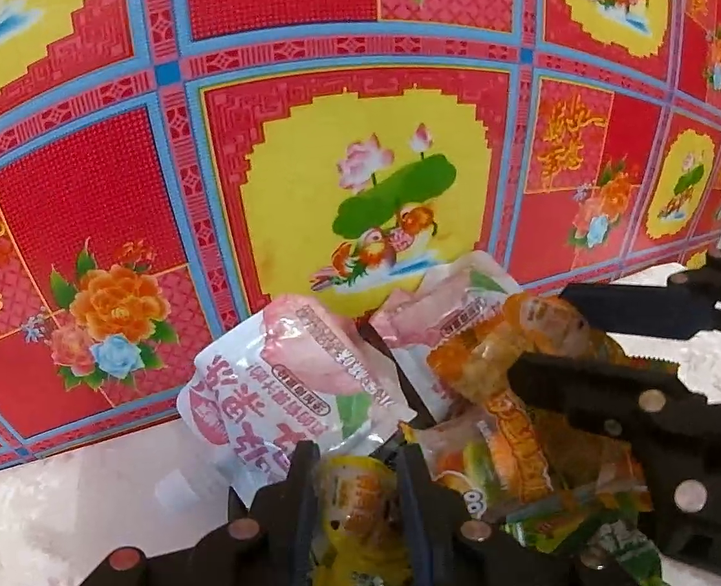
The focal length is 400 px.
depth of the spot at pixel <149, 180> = 0.12 meters
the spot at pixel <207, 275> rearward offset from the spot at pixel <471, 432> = 0.03 meters
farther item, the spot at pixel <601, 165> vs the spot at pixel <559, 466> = the spot at pixel <601, 165>
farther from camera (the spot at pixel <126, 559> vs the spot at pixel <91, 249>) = the spot at pixel <91, 249>
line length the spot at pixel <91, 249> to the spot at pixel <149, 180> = 0.03 meters
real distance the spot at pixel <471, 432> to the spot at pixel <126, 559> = 0.11 meters
